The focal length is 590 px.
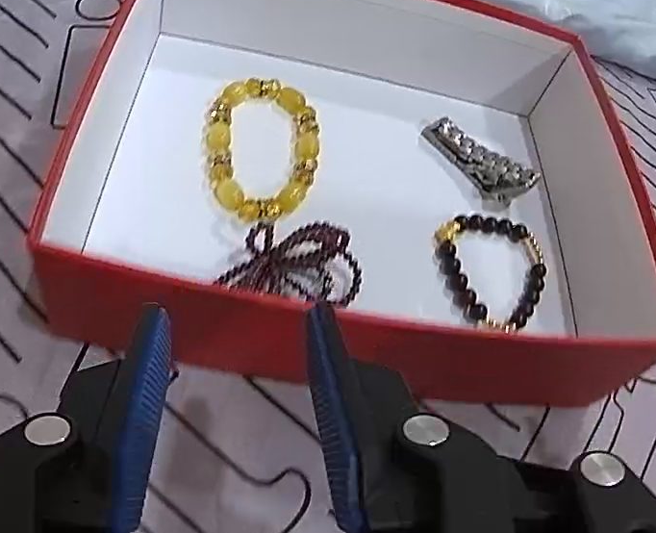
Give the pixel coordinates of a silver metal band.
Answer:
(481, 161)

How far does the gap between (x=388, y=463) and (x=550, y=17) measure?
373 millimetres

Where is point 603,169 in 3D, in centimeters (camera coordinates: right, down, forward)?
(13.4, -4.1, 26.1)

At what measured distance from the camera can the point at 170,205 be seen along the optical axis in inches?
9.40

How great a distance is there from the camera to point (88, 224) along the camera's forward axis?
0.218 m

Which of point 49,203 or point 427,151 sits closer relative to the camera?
point 49,203

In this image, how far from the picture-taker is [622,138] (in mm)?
249

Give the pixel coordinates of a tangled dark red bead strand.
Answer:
(293,266)

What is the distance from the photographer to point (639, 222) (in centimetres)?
23.2

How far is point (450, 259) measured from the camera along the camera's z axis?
259 mm

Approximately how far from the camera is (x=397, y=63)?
12.06 inches

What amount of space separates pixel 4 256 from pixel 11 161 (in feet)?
0.156

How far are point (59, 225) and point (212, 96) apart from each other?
0.431 ft

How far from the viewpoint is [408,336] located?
17.3cm

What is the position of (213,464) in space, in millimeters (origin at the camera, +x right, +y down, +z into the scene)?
(-37, 69, 194)

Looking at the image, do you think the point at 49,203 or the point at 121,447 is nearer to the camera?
the point at 121,447

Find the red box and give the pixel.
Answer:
(446,364)

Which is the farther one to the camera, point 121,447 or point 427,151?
point 427,151

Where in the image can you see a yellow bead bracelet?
(262, 161)

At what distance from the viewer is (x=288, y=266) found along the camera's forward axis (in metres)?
0.232

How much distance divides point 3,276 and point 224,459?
4.20 inches
